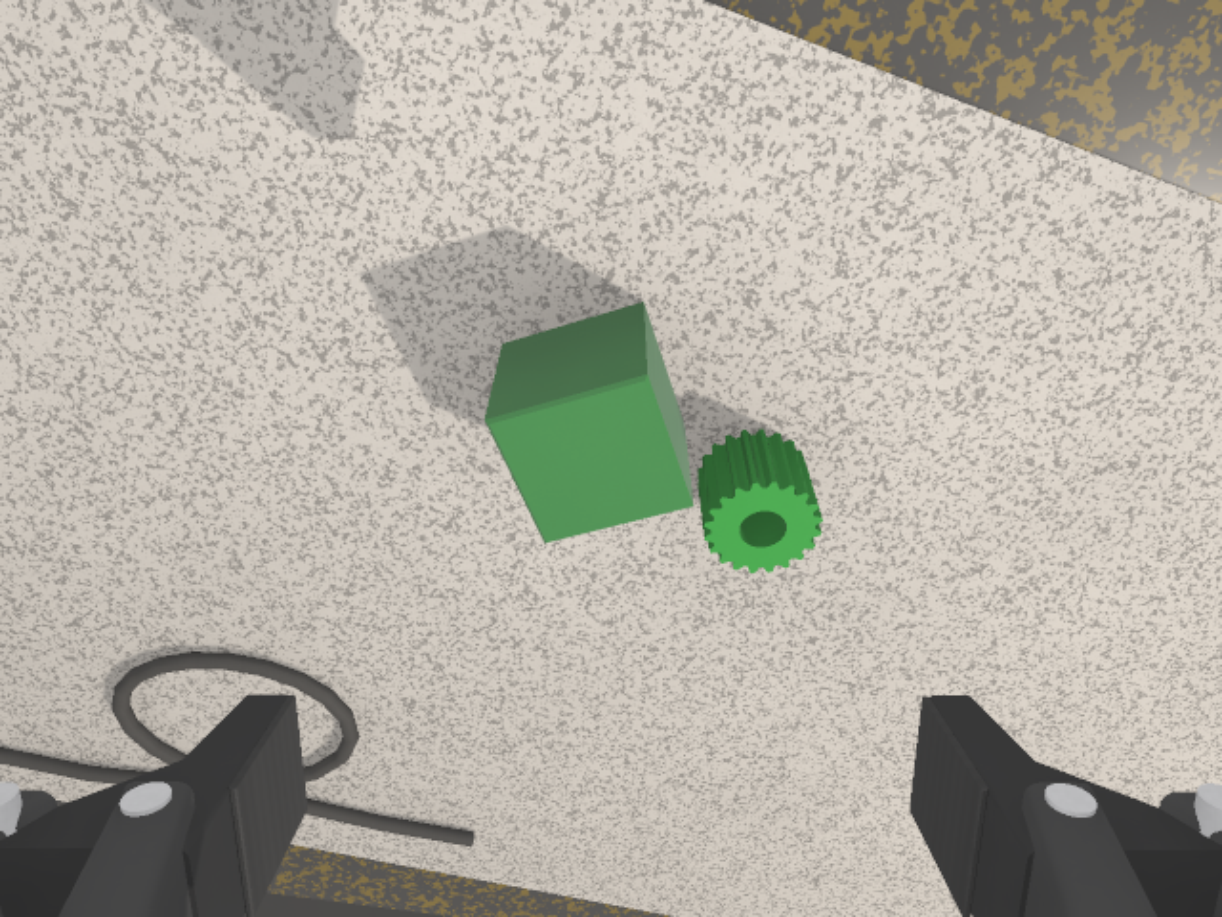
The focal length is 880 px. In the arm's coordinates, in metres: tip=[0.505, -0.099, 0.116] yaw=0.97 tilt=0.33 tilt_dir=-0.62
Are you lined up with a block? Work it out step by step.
Block: at (590, 425)
Spot straight below the gripper: (612, 442)
Error right in the image ≈ -0.004 m
Error up in the image ≈ 0.004 m
Image right, in the arm's axes = (cos(yaw), sin(yaw)) = (cos(0.97), sin(0.97)) = (0.565, 0.825)
Image up, in the arm's axes = (-sin(yaw), cos(yaw)) = (-0.825, 0.565)
Move = error right · image right + error up · image up = -0.004 · (0.565, 0.825) + 0.004 · (-0.825, 0.565) = (-0.006, -0.001) m
Goal = tip + move = (0.505, -0.099) + (-0.006, -0.001) = (0.499, -0.100) m
Distance to move = √((-0.006)² + (-0.001)²) = 0.006 m
Lined up (within 0.02 m)? 0.006 < 0.02, so yes
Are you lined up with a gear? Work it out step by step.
Gear: at (757, 486)
Spot straight below the gripper: (612, 442)
Error right in the image ≈ 0.032 m
Error up in the image ≈ -0.020 m
Image right, in the arm's axes = (cos(yaw), sin(yaw)) = (cos(0.97), sin(0.97)) = (0.565, 0.825)
Image up, in the arm's axes = (-sin(yaw), cos(yaw)) = (-0.825, 0.565)
Move = error right · image right + error up · image up = 0.032 · (0.565, 0.825) + (-0.020) · (-0.825, 0.565) = (0.035, 0.015) m
Goal = tip + move = (0.505, -0.099) + (0.035, 0.015) = (0.540, -0.084) m
Distance to move = √(0.035² + 0.015²) = 0.038 m
Lined up (within 0.02 m)? 0.038 ≥ 0.02, so no
